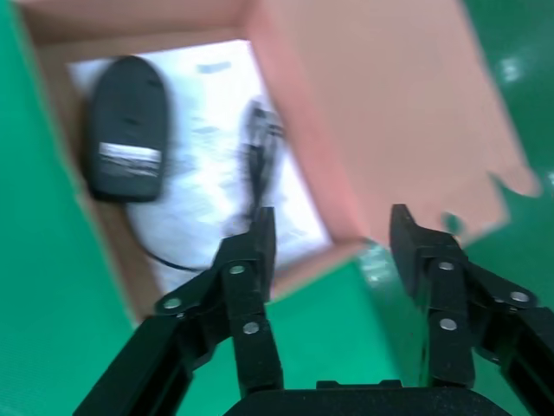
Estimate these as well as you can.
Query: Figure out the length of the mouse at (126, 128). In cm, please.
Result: Somewhere around 11.8 cm.
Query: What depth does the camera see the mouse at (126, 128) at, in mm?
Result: It's roughly 284 mm from the lens.
